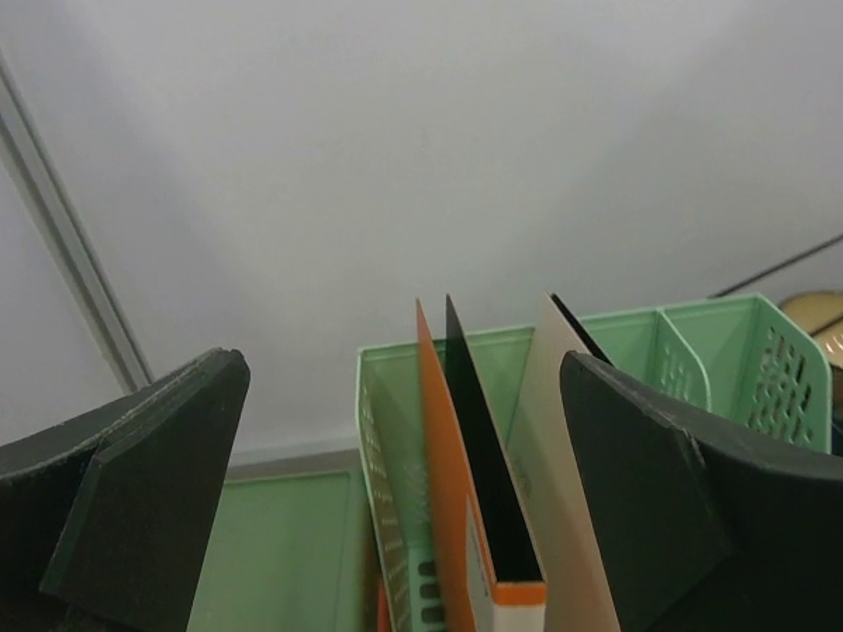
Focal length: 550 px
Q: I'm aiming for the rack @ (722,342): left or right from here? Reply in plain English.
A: Right.
